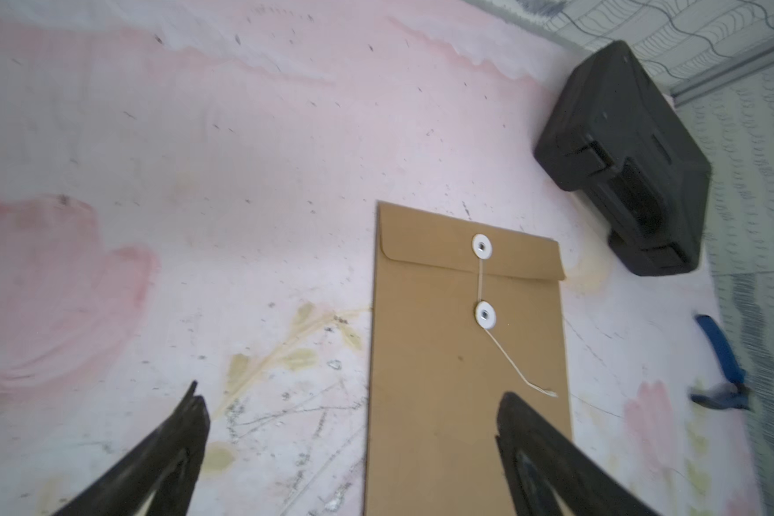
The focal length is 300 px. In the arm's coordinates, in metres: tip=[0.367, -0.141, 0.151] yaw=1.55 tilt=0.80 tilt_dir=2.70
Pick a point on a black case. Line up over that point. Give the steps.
Black case: pixel (616, 148)
Where the gripper would land: (281, 364)
Error right in the picture ≈ 0.337 m
Error up in the picture ≈ 0.200 m
Picture right, in the arm's axes = (cos(yaw), sin(yaw)) = (cos(1.55), sin(1.55)) = (0.021, 1.000)
Picture up, in the arm's axes = (-sin(yaw), cos(yaw)) = (-1.000, 0.021)
Move = error right × picture right + error up × picture up = 0.337 × (0.021, 1.000) + 0.200 × (-1.000, 0.021) = (-0.193, 0.341) m
Target = tip + move = (0.367, -0.141) + (-0.193, 0.341) = (0.174, 0.200) m
Distance to move = √((-0.193)² + 0.341²) = 0.392 m
Lined up before the move (within 0.02 m)? 0.392 ≥ 0.02, so no
